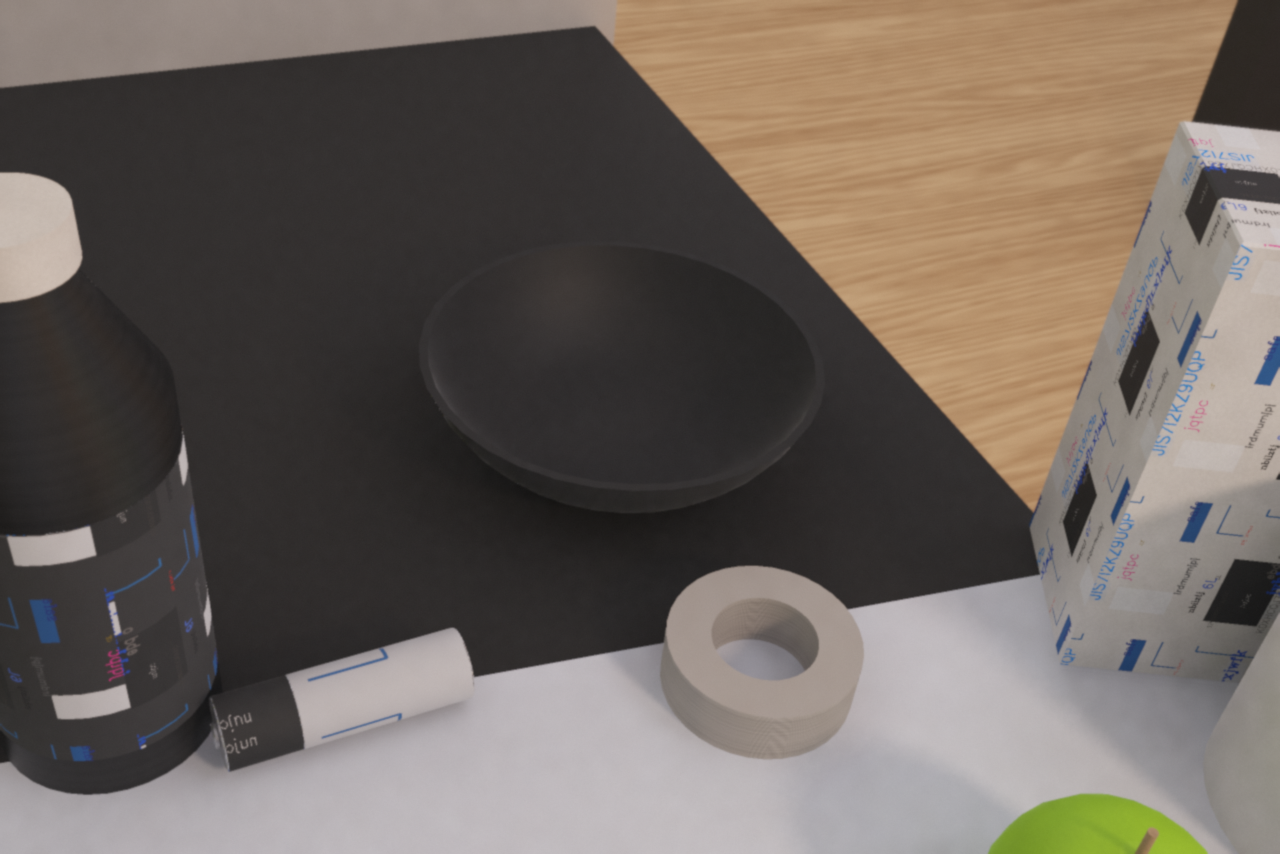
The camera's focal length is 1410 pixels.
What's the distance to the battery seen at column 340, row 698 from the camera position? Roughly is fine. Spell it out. Thirty-eight centimetres
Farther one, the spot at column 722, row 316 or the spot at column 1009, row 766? The spot at column 722, row 316
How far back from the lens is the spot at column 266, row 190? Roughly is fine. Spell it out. Sixty-one centimetres
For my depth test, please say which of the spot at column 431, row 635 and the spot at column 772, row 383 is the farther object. The spot at column 772, row 383
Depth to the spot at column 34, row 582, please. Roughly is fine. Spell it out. Thirty-two centimetres
